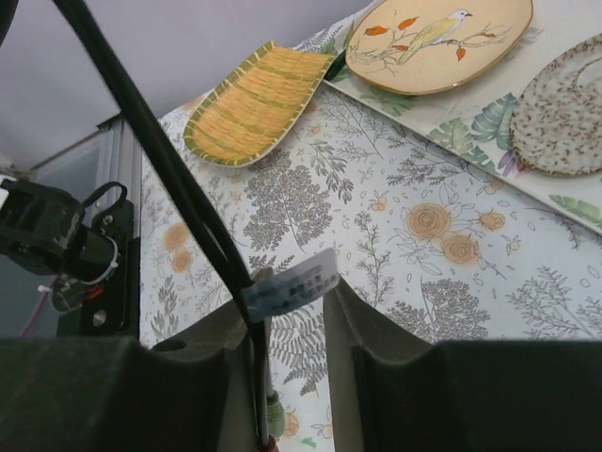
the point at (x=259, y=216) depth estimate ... 43 centimeters
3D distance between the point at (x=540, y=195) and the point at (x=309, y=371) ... 25 centimeters
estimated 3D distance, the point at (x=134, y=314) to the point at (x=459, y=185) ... 39 centimeters
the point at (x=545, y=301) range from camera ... 28 centimeters
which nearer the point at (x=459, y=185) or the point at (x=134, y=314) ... the point at (x=459, y=185)
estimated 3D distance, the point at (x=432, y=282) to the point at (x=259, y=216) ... 21 centimeters
